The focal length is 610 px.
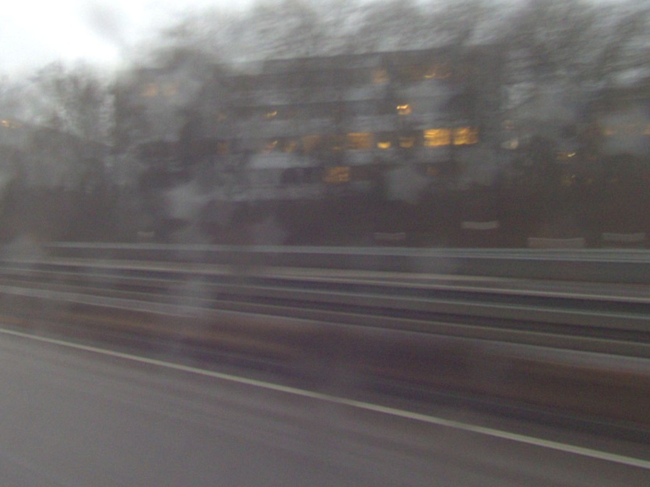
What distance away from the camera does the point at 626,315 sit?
5.47 m

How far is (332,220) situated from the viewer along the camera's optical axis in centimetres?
2983

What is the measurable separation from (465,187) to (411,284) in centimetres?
2901

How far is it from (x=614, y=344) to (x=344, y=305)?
2.41 metres

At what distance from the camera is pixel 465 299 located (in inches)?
260

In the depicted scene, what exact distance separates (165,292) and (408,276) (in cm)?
329

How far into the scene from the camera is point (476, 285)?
20.4 feet

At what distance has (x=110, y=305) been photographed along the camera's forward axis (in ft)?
33.2

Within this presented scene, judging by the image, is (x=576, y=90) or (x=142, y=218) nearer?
(x=576, y=90)

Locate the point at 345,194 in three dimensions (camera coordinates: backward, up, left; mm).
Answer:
(-32521, 2507, -998)

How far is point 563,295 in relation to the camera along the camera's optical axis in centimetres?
583

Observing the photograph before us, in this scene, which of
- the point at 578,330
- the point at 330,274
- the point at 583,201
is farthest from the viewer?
the point at 583,201

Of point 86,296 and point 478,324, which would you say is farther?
point 86,296

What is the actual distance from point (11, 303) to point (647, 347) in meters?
10.3

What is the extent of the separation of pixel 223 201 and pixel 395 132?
541 inches

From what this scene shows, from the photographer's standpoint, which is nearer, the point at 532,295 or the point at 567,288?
the point at 567,288

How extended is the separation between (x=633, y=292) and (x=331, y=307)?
271cm

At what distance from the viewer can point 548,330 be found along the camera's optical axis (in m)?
5.47

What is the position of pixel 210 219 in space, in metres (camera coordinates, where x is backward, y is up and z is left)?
(-34.94, 1.36, 6.71)

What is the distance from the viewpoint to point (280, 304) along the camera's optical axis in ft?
22.8

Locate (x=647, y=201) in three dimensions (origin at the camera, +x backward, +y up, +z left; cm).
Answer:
(-2648, 167, -1259)

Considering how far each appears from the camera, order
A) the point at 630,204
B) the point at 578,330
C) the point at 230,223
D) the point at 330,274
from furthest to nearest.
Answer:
1. the point at 230,223
2. the point at 630,204
3. the point at 330,274
4. the point at 578,330

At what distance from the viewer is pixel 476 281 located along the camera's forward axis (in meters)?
6.03
